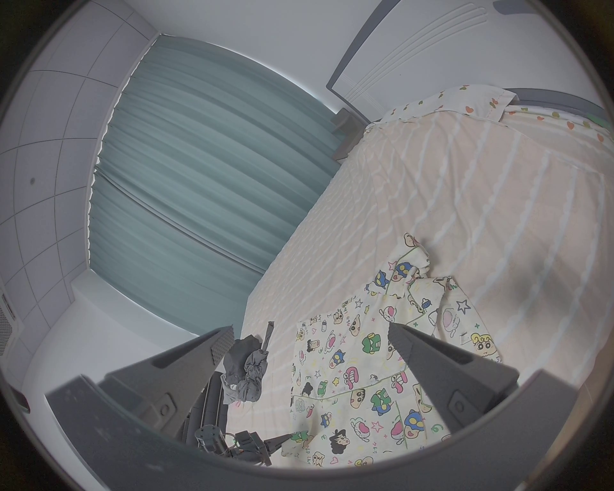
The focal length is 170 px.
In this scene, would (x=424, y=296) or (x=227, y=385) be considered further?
(x=227, y=385)

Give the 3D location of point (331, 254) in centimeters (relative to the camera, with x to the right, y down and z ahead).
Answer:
(10.5, 3.8, 69.1)

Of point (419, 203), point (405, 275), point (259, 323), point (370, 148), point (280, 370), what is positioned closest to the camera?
point (405, 275)

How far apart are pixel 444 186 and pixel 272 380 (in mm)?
873

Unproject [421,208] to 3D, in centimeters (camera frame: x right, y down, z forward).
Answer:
(30.5, -9.7, 37.7)

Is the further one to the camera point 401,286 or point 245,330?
point 245,330

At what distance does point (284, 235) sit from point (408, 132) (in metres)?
1.41

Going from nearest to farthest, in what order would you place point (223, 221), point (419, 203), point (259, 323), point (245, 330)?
1. point (419, 203)
2. point (259, 323)
3. point (245, 330)
4. point (223, 221)

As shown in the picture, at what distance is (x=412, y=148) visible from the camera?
392 mm

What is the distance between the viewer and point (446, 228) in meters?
0.30

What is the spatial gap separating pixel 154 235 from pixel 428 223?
2251mm

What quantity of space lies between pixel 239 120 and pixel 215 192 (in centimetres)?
69.1

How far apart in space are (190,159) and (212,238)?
0.80 metres

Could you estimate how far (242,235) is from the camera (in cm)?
161.4

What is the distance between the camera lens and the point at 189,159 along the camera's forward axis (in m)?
1.22

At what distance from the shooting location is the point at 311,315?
0.58 meters

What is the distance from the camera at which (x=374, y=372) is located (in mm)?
276

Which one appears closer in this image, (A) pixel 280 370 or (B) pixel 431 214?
(B) pixel 431 214

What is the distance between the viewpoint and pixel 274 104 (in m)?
1.17

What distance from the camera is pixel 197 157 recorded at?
1.23 meters

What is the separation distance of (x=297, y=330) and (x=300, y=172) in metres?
1.32

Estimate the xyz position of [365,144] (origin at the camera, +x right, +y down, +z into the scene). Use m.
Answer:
(0.283, -0.486, 0.694)

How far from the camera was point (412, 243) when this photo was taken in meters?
0.28
